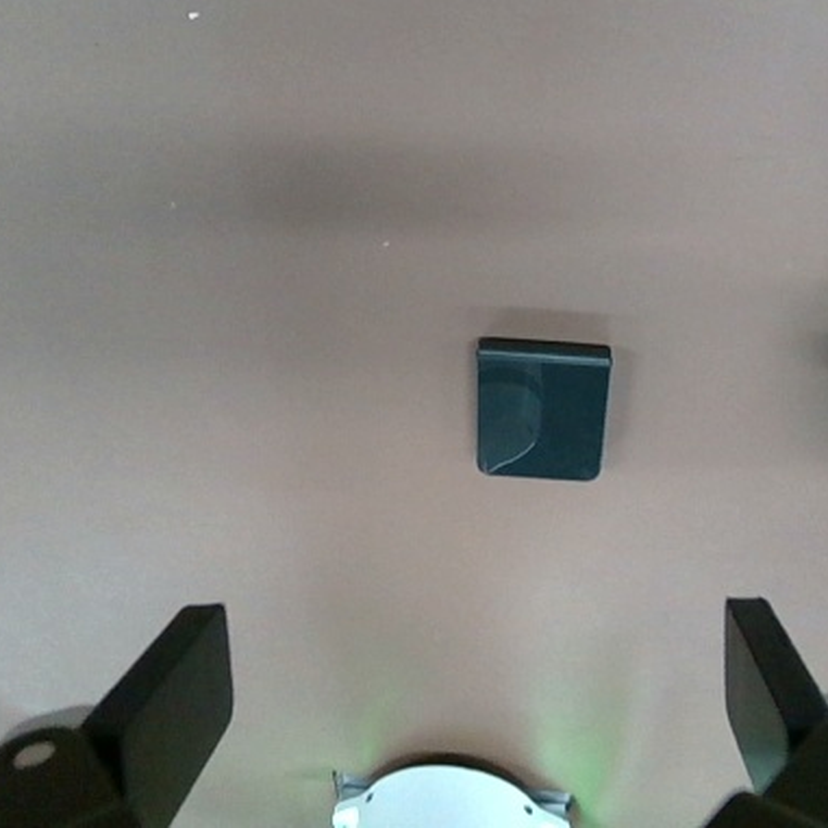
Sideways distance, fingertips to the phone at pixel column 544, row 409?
Something like 0.8 in right.
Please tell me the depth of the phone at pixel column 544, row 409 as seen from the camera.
Estimated at 17.9 in.
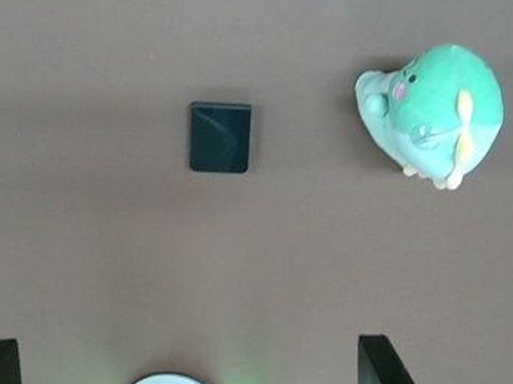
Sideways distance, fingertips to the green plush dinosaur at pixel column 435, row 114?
Something like 7.8 in right.
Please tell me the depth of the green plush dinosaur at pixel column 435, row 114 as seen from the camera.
Estimated at 20.0 in.
